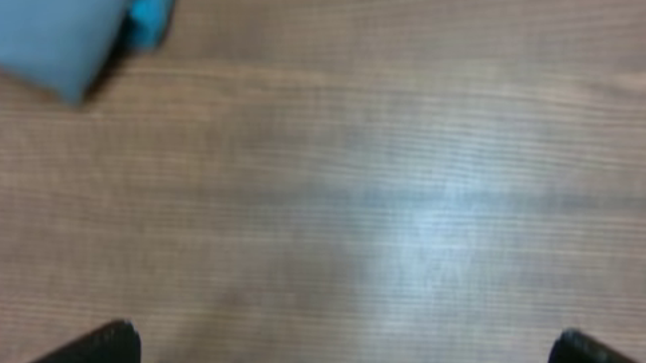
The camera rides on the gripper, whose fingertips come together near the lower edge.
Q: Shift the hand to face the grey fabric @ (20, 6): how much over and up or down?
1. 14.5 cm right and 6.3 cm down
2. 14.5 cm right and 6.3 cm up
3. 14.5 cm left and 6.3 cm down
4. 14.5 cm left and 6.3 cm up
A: 4
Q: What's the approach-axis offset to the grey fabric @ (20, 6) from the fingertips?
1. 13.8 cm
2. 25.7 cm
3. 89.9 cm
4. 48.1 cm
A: 1
